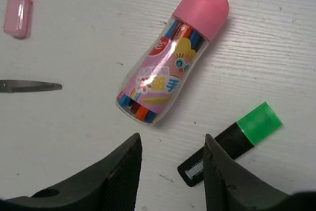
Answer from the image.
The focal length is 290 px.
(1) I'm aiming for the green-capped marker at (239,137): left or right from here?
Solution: right
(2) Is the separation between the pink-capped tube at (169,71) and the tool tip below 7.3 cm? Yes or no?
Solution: no
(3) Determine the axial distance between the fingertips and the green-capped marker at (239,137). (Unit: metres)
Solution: 0.06 m
